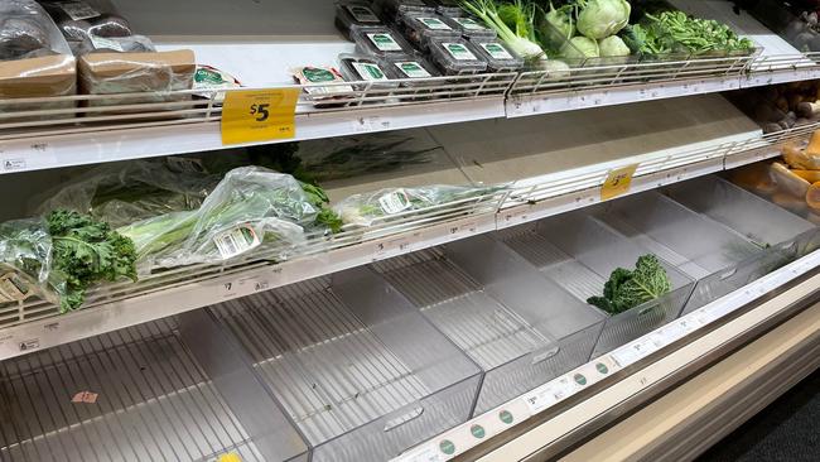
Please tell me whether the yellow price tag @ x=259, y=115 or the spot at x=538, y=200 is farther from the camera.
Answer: The spot at x=538, y=200.
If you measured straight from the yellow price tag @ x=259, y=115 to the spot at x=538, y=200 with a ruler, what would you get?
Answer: Approx. 0.84 metres.
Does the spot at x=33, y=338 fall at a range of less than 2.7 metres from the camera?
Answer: Yes.
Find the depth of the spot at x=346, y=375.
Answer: Approx. 2.20 metres.
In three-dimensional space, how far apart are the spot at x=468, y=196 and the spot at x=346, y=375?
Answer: Approx. 0.50 metres.
